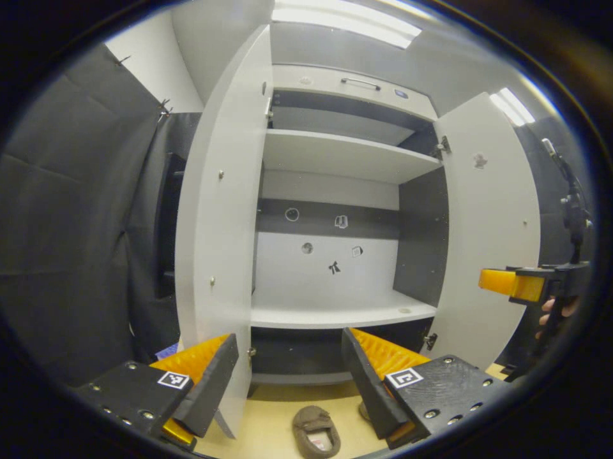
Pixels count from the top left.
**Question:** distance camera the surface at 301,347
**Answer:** I'd estimate 532 millimetres.

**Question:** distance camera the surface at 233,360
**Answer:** I'd estimate 119 millimetres.

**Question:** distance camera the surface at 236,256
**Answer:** I'd estimate 240 millimetres.

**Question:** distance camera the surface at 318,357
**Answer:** I'd estimate 476 millimetres.

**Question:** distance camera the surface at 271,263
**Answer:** I'd estimate 613 millimetres.

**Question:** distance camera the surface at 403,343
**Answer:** I'd estimate 509 millimetres.

